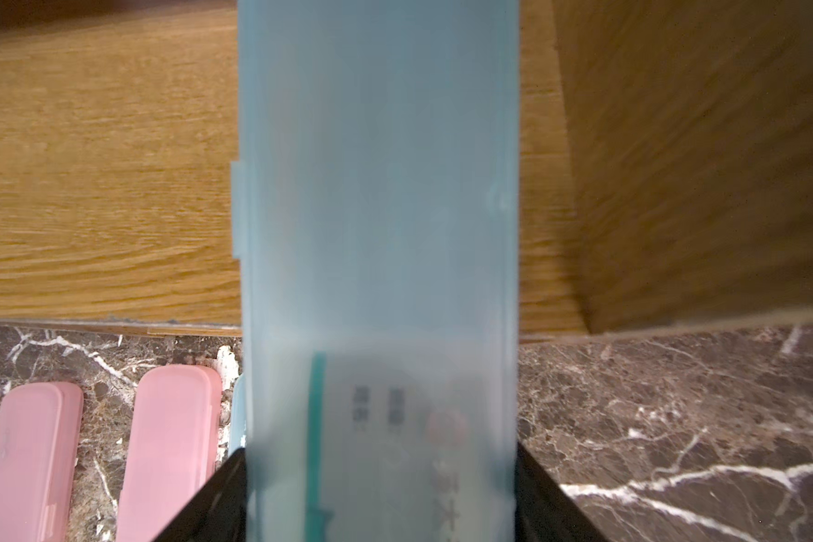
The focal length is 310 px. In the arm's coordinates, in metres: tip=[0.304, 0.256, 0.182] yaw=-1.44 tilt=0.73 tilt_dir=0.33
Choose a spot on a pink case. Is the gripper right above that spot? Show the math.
Pink case: at (28, 479)
Spot straight below the gripper: (370, 453)
Offset right in the picture ≈ -0.333 m
Offset up in the picture ≈ -0.071 m
Picture right, in the arm's axes = (cos(yaw), sin(yaw)) = (cos(-1.44), sin(-1.44)) = (0.130, -0.991)
Picture up, in the arm's axes = (-sin(yaw), cos(yaw)) = (0.991, 0.130)
Move = offset right × picture right + offset up × picture up = -0.333 × (0.130, -0.991) + (-0.071) × (0.991, 0.130) = (-0.114, 0.321) m
Goal = tip + move = (0.304, 0.256) + (-0.114, 0.321) = (0.190, 0.577) m
Length of the move = √((-0.114)² + 0.321²) = 0.341 m
Lined up (within 0.02 m)? 0.341 ≥ 0.02, so no
